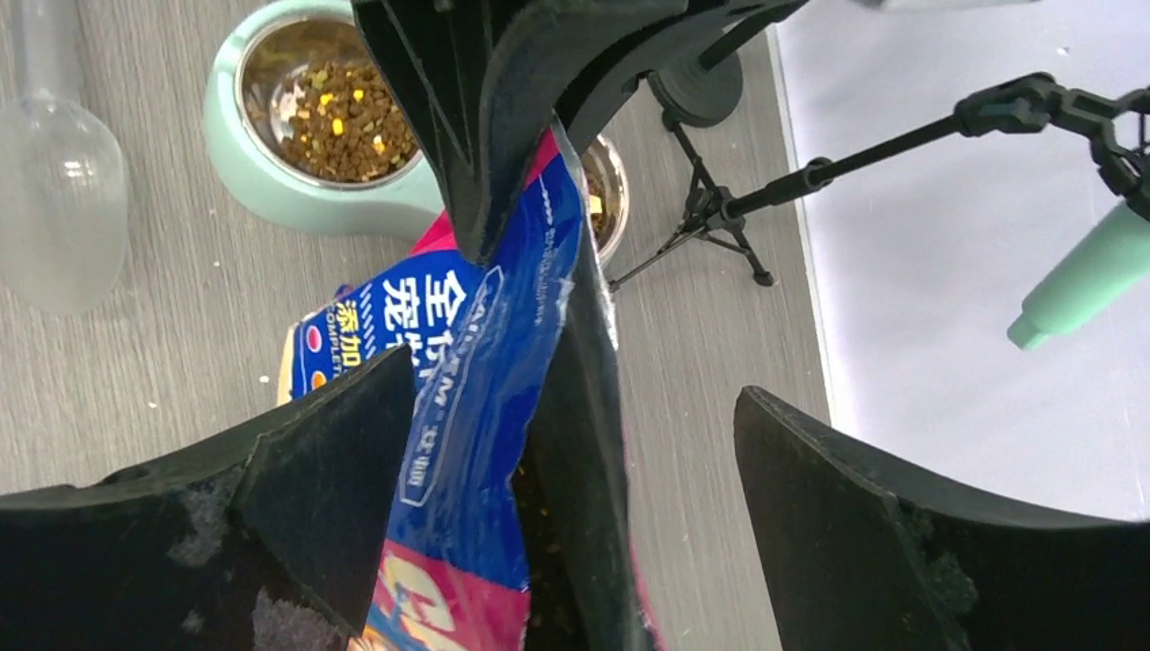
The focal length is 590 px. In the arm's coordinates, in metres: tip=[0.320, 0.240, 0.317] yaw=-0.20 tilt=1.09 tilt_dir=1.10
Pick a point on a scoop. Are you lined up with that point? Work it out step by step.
Scoop: at (61, 156)
Where the gripper would land if it went straight down: (566, 393)
Offset right in the picture ≈ -0.182 m
Offset up in the picture ≈ 0.137 m
Picture right, in the arm's axes = (cos(yaw), sin(yaw)) = (cos(-0.20), sin(-0.20)) = (0.980, -0.199)
Picture up, in the arm's axes = (-sin(yaw), cos(yaw)) = (0.199, 0.980)
Move = offset right × picture right + offset up × picture up = -0.182 × (0.980, -0.199) + 0.137 × (0.199, 0.980) = (-0.151, 0.170) m
Goal = tip + move = (0.320, 0.240) + (-0.151, 0.170) = (0.169, 0.410) m
Length of the move = √((-0.151)² + 0.170²) = 0.227 m
Lined up (within 0.02 m)? 0.227 ≥ 0.02, so no
